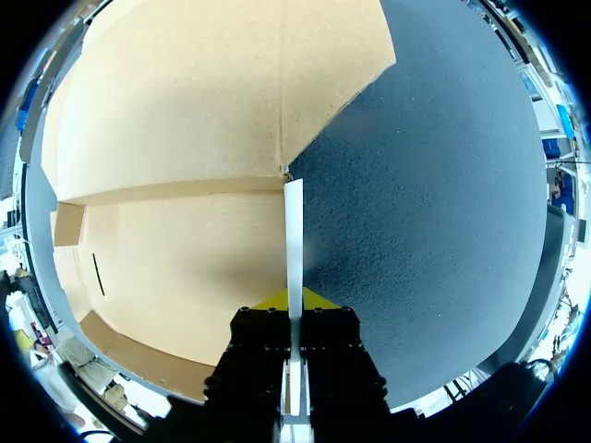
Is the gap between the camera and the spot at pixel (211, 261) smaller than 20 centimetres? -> yes
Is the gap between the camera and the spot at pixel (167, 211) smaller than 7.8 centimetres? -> no
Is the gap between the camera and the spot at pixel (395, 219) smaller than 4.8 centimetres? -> no
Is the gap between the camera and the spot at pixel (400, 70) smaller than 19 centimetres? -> yes
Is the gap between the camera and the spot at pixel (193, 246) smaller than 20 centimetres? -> yes
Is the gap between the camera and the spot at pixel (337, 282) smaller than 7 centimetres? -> no
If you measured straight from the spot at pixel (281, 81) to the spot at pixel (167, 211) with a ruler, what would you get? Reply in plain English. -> 10.3 centimetres
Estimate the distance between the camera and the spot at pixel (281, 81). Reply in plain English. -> The depth is 9.2 centimetres.
